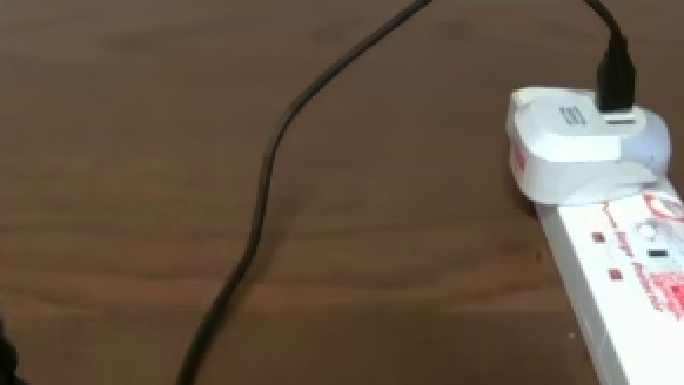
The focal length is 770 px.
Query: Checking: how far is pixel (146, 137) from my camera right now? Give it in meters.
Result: 0.432
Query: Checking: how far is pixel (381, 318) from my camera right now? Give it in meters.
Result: 0.326
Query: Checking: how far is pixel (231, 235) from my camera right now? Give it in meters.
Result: 0.366
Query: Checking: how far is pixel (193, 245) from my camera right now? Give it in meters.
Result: 0.362
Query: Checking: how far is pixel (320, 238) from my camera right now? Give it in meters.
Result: 0.366
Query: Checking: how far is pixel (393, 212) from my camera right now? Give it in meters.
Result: 0.380
